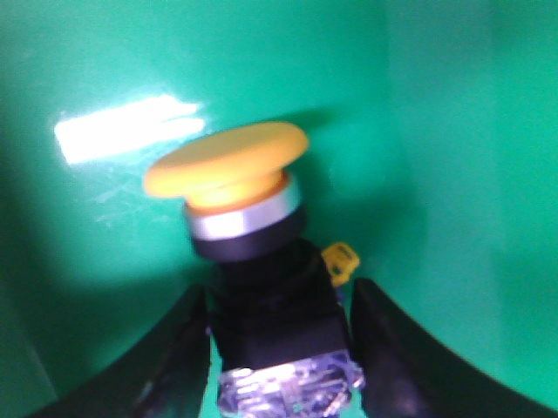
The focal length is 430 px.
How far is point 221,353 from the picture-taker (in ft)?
0.344

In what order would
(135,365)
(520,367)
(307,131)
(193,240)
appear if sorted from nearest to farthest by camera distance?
(135,365) → (193,240) → (307,131) → (520,367)

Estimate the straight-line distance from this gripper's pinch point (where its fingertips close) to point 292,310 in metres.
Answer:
0.018

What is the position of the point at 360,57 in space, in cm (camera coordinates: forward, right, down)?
(11.8, 2.3, -3.8)

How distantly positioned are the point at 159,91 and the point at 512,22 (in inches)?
3.85

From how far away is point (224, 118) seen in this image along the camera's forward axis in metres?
0.118

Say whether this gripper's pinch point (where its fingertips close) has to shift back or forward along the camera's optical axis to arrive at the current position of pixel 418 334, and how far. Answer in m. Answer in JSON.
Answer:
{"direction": "back", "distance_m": 0.032}

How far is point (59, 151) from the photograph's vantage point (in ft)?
0.384

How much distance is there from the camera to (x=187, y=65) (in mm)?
114

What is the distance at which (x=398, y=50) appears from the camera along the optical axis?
0.389 ft

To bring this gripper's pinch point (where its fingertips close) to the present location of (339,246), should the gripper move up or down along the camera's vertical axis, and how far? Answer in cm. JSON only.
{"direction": "up", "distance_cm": 1.8}

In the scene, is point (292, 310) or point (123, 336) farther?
point (123, 336)

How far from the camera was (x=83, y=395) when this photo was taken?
0.067 metres

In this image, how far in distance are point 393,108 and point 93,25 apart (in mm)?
83

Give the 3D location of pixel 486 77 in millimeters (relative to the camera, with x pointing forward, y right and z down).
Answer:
(122, 59, -34)

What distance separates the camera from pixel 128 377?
0.073 metres

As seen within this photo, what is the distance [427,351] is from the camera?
78 mm

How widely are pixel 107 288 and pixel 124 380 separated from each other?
0.061 metres

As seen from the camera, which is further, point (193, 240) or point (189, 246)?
point (189, 246)

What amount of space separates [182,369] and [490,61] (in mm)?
112

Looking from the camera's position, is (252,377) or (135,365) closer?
(135,365)

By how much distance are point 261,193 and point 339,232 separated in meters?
0.042

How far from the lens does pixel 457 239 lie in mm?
133

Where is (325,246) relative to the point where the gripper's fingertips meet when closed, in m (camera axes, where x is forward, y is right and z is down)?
(0.013, 0.012, -0.018)

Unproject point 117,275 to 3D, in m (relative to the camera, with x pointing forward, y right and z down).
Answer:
(0.127, -0.047, 0.023)

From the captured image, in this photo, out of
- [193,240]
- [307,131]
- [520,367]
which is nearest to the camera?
[193,240]

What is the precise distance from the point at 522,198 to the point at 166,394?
11.4 cm
